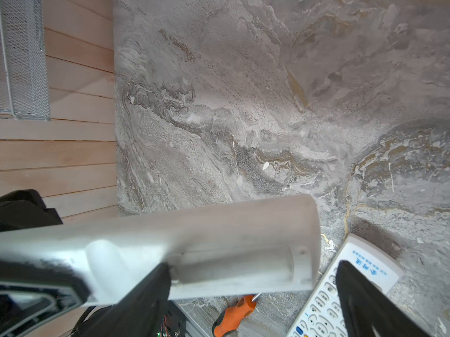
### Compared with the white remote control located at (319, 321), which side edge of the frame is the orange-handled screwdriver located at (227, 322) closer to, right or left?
left

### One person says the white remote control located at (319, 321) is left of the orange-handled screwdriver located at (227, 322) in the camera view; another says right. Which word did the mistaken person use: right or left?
left

